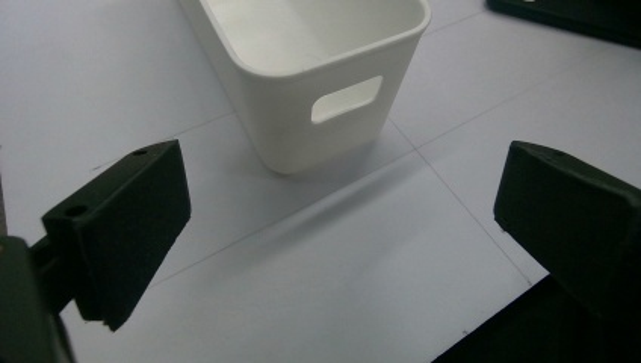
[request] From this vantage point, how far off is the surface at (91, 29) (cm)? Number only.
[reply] 28.0
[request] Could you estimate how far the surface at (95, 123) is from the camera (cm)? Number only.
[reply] 23.2
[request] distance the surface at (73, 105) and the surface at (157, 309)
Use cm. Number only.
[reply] 17.0
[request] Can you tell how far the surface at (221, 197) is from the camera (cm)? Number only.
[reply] 20.7
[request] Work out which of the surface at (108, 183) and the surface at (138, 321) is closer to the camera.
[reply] surface at (108, 183)
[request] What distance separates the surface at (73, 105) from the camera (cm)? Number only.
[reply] 24.0
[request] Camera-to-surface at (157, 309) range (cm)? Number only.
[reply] 17.4
